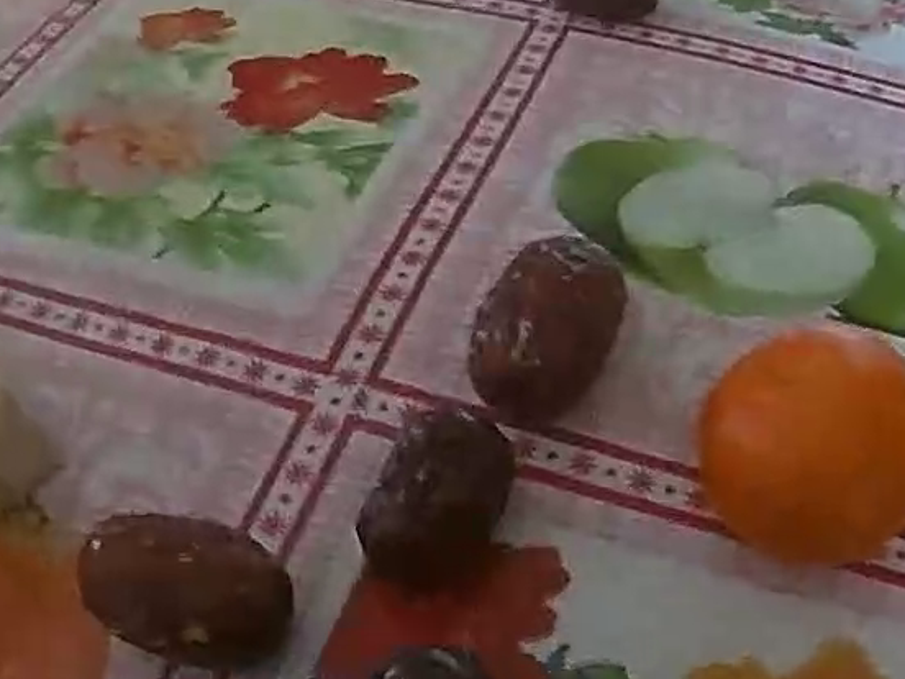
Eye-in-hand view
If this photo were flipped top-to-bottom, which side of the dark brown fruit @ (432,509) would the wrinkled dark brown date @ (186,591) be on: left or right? left
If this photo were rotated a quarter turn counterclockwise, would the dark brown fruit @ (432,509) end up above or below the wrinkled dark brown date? above
